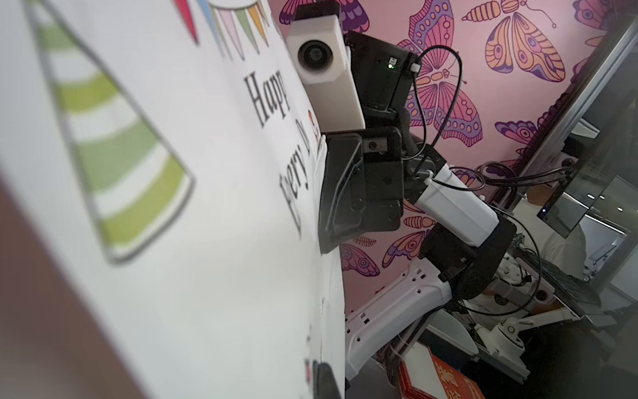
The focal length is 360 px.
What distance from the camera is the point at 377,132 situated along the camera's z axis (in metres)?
0.264

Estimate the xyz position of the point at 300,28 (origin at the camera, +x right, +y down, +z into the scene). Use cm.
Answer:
(-1.1, -9.6, 21.0)

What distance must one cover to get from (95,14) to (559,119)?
0.841m

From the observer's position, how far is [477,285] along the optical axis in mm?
508

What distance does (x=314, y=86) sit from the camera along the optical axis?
0.227m

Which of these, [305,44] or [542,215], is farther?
[542,215]

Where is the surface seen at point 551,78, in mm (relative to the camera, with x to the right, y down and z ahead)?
(462, -228, 716)

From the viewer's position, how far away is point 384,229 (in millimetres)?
264

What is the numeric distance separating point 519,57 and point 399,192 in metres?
0.612

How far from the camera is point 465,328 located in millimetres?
1171

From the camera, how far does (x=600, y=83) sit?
27.00 inches

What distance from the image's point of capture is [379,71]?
0.984ft

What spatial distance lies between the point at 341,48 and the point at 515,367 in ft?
4.399

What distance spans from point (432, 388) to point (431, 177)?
24.96 inches

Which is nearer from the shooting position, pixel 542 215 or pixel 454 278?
pixel 454 278

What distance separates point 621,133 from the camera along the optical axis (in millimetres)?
591

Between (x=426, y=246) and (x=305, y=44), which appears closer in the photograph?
(x=305, y=44)
